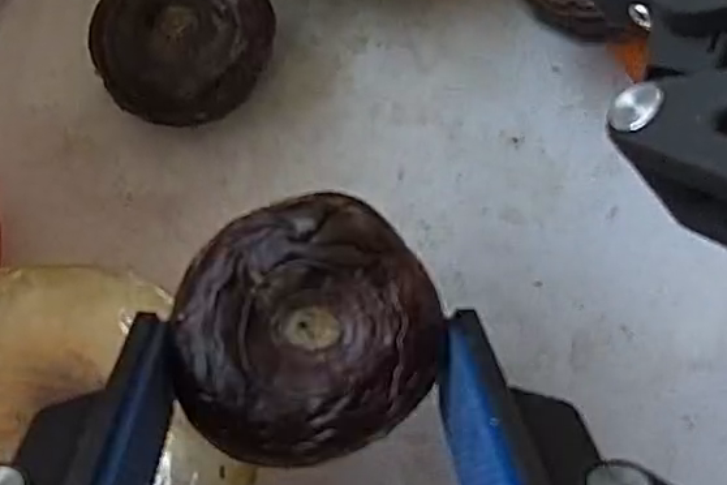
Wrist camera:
Query: Toward which side of the frame must the dark purple fruit @ 562,11 be moved to get to the dark brown round fruit @ 309,317? Say left or right.
Result: Left
Query: Moving the dark brown round fruit @ 309,317 so it sits at the dark purple fruit @ 562,11: farther from the camera, or closer to the camera?
Result: Farther
Query: Would a finger opening of 9.4 cm be wide enough for the dark brown round fruit @ 309,317?
Result: Yep
Query: Up or down in the image: which way must the dark brown round fruit @ 309,317 move to reach the dark purple fruit @ 562,11?
Result: Up
